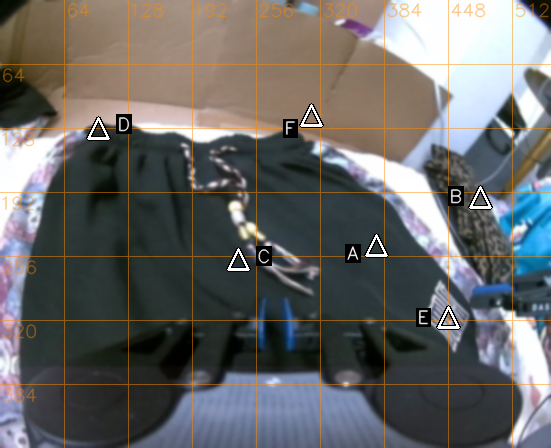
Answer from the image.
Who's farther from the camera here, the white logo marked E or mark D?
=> The white logo marked E
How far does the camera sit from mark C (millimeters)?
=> 208 mm
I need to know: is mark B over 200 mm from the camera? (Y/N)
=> Y
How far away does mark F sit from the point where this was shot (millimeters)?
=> 437 mm
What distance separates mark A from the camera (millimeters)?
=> 295 mm
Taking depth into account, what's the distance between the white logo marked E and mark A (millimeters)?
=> 152 mm
